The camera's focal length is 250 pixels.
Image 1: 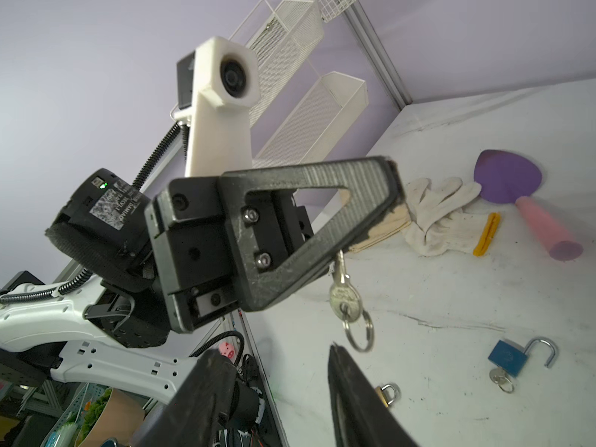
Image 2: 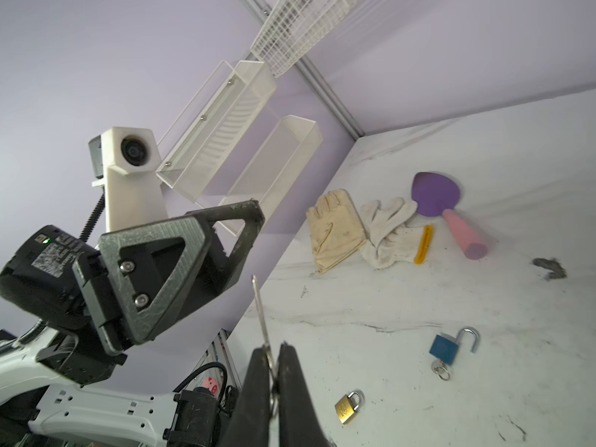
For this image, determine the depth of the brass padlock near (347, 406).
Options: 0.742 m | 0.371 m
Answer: 0.371 m
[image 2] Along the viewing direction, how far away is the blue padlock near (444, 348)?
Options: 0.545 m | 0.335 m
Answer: 0.335 m
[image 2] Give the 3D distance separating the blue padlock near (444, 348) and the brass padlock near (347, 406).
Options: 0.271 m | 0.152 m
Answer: 0.152 m
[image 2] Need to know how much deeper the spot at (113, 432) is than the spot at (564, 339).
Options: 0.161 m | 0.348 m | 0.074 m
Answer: 0.074 m
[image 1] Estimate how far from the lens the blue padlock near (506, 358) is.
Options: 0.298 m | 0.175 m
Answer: 0.298 m
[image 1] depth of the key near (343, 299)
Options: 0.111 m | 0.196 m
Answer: 0.111 m
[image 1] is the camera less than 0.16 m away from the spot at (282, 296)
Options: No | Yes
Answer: Yes
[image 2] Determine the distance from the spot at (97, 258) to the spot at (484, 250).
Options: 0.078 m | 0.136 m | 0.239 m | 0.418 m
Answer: 0.418 m
